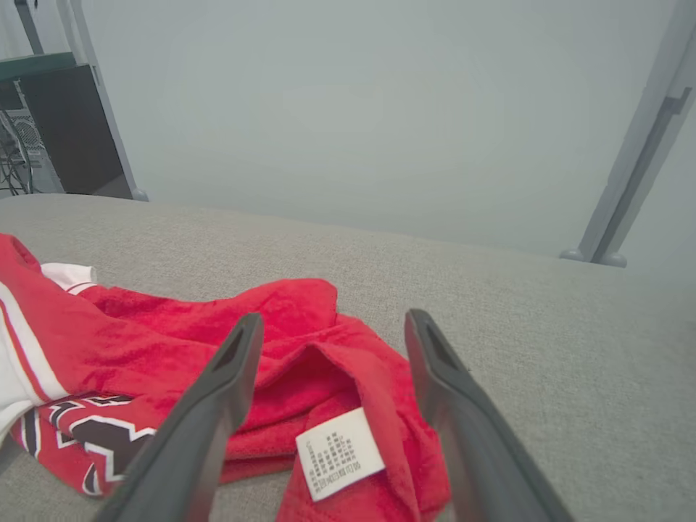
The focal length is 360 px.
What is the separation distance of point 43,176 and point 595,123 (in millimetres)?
1734

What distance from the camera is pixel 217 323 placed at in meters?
0.23

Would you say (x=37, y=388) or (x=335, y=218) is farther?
(x=335, y=218)

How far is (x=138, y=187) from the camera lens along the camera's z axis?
2.803 ft

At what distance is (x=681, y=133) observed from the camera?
0.53 m

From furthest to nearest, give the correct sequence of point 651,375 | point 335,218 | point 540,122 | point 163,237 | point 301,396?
point 335,218 → point 540,122 → point 163,237 → point 651,375 → point 301,396

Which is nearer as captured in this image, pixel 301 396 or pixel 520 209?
pixel 301 396

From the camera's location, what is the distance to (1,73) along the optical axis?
42.63 inches

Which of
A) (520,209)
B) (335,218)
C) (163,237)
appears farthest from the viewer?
(335,218)

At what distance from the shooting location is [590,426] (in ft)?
0.65

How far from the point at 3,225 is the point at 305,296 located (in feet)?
1.36

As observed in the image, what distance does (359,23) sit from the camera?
56.8 cm

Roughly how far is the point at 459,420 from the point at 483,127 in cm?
60.7

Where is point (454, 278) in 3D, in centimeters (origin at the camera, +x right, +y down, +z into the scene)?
(9.5, 1.6, 32.6)

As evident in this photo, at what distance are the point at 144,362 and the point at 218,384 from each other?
0.15 m

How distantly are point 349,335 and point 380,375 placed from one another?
0.06 m

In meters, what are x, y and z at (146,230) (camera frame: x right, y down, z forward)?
(-0.224, -0.034, 0.388)

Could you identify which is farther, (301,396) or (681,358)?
(681,358)

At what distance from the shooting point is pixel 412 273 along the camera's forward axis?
328 millimetres

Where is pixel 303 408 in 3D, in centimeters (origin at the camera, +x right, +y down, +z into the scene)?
(-2.2, 7.1, 16.7)

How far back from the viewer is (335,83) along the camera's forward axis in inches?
24.40

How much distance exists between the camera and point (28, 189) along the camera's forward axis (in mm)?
1345

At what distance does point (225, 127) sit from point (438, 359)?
0.74m
